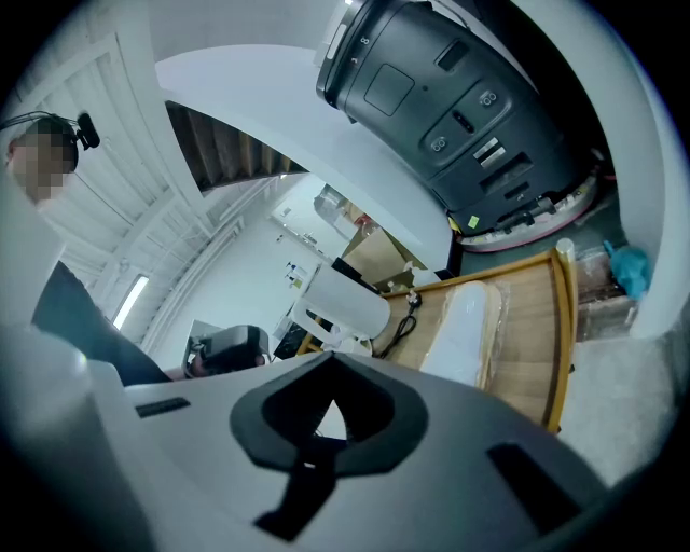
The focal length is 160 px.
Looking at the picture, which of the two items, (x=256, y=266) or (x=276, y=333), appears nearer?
(x=276, y=333)

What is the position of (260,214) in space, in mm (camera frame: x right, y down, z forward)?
(-1707, -1352, 3252)

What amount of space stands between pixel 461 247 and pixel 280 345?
965 millimetres

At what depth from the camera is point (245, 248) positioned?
3008 mm

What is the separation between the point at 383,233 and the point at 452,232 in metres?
0.441

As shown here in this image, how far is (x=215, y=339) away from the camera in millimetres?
159

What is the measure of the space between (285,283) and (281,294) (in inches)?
9.49

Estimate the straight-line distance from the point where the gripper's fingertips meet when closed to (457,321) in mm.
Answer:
244

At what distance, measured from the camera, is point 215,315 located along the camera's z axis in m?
2.525

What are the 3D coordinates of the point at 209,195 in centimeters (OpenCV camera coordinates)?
(-178.3, -111.1, 177.9)

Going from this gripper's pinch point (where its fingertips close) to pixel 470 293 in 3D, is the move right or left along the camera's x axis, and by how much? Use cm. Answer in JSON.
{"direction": "right", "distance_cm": 23.9}

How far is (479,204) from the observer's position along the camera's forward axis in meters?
0.486

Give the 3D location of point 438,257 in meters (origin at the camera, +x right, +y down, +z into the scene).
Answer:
(0.480, -0.089, 0.710)

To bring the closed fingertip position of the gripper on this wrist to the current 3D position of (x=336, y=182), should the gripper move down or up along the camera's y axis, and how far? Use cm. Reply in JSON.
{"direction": "up", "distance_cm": 45.2}

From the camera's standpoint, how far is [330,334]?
16.49 inches

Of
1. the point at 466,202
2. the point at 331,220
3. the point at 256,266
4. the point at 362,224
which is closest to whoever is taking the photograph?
the point at 466,202

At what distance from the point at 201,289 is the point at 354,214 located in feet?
10.119

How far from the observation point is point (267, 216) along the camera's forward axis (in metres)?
3.313

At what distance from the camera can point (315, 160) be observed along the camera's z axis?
592mm

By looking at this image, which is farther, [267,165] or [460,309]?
[267,165]

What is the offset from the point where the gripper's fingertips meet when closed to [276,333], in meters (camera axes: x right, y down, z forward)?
(-0.256, 0.194, 0.542)

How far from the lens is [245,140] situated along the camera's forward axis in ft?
4.597

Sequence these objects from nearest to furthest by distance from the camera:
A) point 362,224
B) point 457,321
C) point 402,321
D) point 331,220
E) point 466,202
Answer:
point 457,321, point 402,321, point 466,202, point 362,224, point 331,220

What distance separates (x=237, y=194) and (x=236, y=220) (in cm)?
49.3

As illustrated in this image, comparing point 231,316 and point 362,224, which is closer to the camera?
point 362,224

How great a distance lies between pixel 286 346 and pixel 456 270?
0.886 meters

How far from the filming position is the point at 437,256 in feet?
2.326
